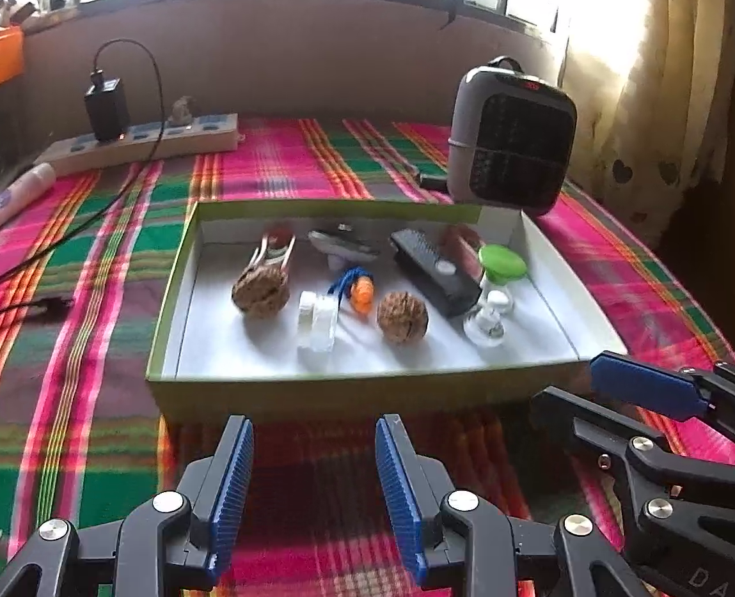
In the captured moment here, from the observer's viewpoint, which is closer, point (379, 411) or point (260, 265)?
point (379, 411)

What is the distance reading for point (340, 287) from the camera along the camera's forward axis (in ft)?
0.70

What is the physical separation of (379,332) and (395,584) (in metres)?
0.13

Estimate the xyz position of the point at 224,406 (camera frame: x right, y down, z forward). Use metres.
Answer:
(-0.057, 0.043, 0.147)

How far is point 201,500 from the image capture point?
0.237 feet

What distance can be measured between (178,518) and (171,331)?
0.12 metres

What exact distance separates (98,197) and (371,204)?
0.862ft

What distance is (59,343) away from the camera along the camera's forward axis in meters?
0.17

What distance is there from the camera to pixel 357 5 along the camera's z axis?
1.560ft

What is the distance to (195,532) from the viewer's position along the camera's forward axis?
0.210 ft

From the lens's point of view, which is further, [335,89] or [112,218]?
[335,89]

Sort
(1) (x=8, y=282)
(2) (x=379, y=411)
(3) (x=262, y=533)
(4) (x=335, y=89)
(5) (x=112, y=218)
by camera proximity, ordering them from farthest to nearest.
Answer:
1. (4) (x=335, y=89)
2. (5) (x=112, y=218)
3. (1) (x=8, y=282)
4. (2) (x=379, y=411)
5. (3) (x=262, y=533)

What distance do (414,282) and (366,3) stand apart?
491 mm

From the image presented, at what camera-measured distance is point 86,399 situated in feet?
0.51

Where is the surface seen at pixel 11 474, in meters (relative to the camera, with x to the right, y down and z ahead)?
(-0.164, 0.081, 0.113)

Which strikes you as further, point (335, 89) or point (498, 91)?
point (335, 89)

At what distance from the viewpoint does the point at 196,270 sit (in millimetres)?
232

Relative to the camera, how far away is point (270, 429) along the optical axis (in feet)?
0.53

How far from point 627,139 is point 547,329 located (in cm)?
66.4

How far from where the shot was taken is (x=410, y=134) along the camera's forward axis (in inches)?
20.57

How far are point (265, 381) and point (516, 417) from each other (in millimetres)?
127

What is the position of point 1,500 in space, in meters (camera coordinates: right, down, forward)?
(-0.164, 0.091, 0.102)

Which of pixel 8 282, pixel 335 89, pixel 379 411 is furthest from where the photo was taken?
pixel 335 89
